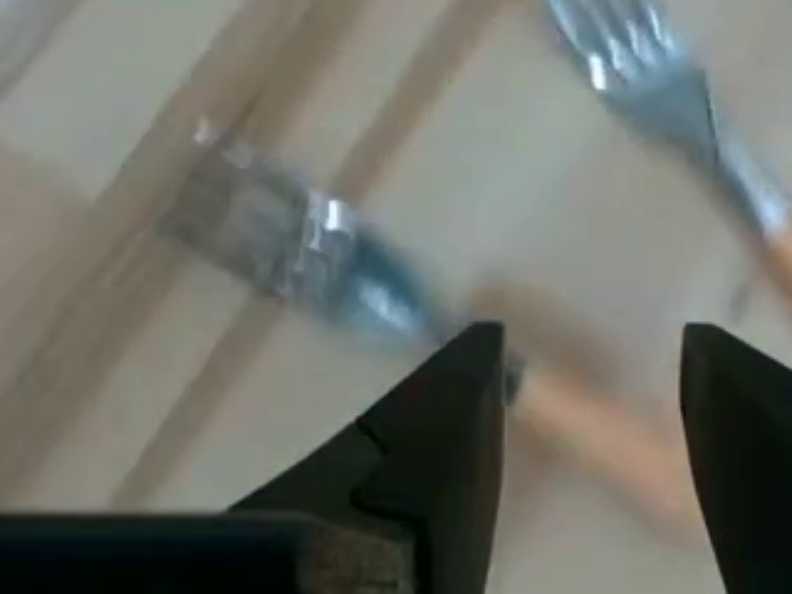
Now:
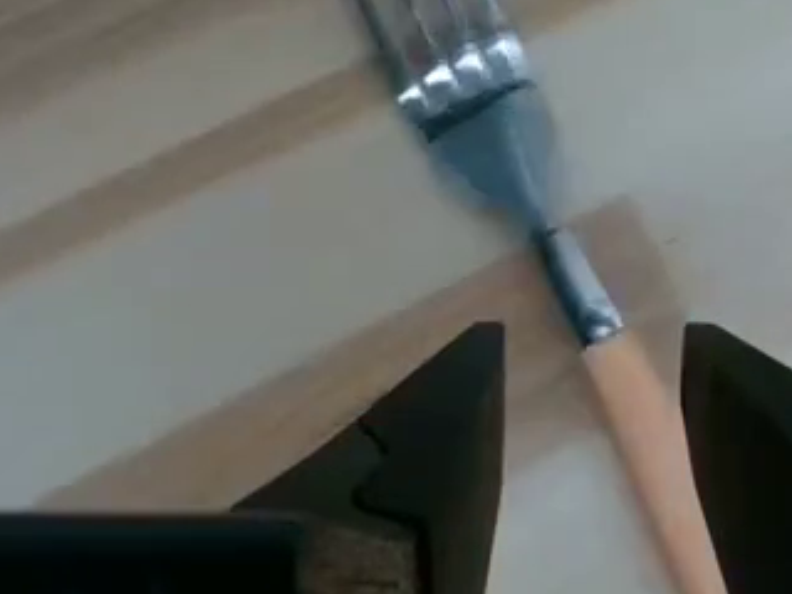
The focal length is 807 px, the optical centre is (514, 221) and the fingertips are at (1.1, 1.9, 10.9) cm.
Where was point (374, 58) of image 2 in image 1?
[259, 291]
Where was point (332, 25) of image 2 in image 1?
[220, 285]
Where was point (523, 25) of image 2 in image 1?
[351, 196]
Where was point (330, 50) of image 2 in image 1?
[227, 302]
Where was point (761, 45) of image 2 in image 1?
[523, 106]
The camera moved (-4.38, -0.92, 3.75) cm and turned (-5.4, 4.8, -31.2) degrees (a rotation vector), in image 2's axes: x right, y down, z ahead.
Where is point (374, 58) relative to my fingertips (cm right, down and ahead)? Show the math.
Same point in image 1: (259, 291)
Lens distortion: small
With the camera's turn undone = (259, 291) rotated by (5.4, -4.8, 31.2) degrees = (206, 54)
Disparity in x = 206 - 374 = -168 px
Pixels from centre = 206 - 514 = -308 px
Depth = (focal length * move right - pixels from centre * move ahead) / disparity = (807 * (-4.38) - (-308) * 3.75) / (-168) = (-3534.66 - (-1155)) / (-168) = -2379.66 / (-168) = 14.2 cm
Right of the camera = (x - centre x) * depth / focal length = (374 - 514) * 14.2 / 807 = -2.5 cm
Down from the camera = (y - centre y) * depth / focal length = (58 - 221) * 14.2 / 807 = -2.9 cm
Offset = (right, down, depth) - fingertips = (-2.5, -2.9, 14.2) - (1.1, 1.9, 10.9) = (-3.6, -4.8, 3.3) cm
If I closed now, would that point be between the fingertips? no
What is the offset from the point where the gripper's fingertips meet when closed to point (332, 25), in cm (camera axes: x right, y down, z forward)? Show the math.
Same point in image 1: (220, 285)
Lens distortion: small
With the camera's turn undone = (220, 285) rotated by (5.4, -4.8, 31.2) degrees = (172, 27)
Disparity in x = 172 - 332 = -160 px
Pixels from centre = 172 - 514 = -342 px
Depth = (focal length * move right - pixels from centre * move ahead) / disparity = (807 * (-4.38) - (-342) * 3.75) / (-160) = (-3534.66 - (-1282.5)) / (-160) = -2252.16 / (-160) = 14.1 cm
Right of the camera = (x - centre x) * depth / focal length = (332 - 514) * 14.1 / 807 = -3.2 cm
Down from the camera = (y - centre y) * depth / focal length = (25 - 221) * 14.1 / 807 = -3.4 cm
Offset = (right, down, depth) - fingertips = (-3.2, -3.4, 14.1) - (1.1, 1.9, 10.9) = (-4.3, -5.3, 3.2) cm
If I closed now, would that point be between the fingertips? no
